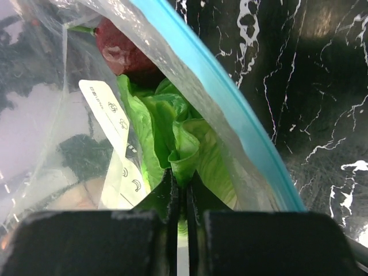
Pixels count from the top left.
| point (x=345, y=17) to point (x=286, y=27) straight line (m) | 0.043 |
| est. distance point (x=241, y=229) to point (x=344, y=84) (m) | 0.189 |
| depth reading for point (x=181, y=168) (m) | 0.115 |
| spatial distance point (x=181, y=168) to point (x=318, y=84) (m) | 0.146 |
| point (x=344, y=84) camera range (m) | 0.172 |
| point (x=345, y=17) distance to camera (m) | 0.157 |
| lens-to-point (x=273, y=54) distance (m) | 0.205 |
| z offset point (x=286, y=27) from point (x=241, y=229) (m) | 0.156 |
